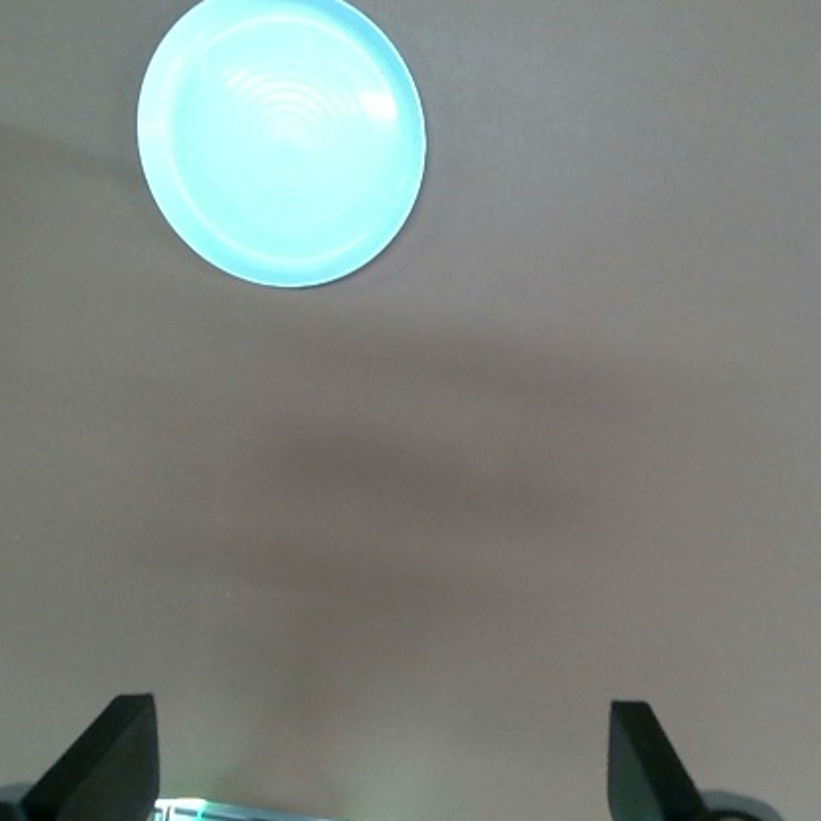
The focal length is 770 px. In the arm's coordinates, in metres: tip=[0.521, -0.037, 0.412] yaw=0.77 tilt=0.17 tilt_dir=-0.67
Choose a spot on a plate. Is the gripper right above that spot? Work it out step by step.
Plate: pixel (279, 122)
Going straight down, the gripper lands at: (407, 358)
Error right in the picture ≈ -0.082 m
Error up in the picture ≈ 0.161 m
Picture right, in the arm's axes = (cos(yaw), sin(yaw)) = (cos(0.77), sin(0.77)) = (0.718, 0.696)
Picture up, in the arm's axes = (-sin(yaw), cos(yaw)) = (-0.696, 0.718)
Move = error right * picture right + error up * picture up = -0.082 * (0.718, 0.696) + 0.161 * (-0.696, 0.718) = (-0.171, 0.059) m
Goal = tip + move = (0.521, -0.037) + (-0.171, 0.059) = (0.350, 0.022) m
Distance to move = sqrt((-0.171)^2 + 0.059^2) = 0.181 m
Lined up (within 0.02 m)? 0.181 >= 0.02, so no
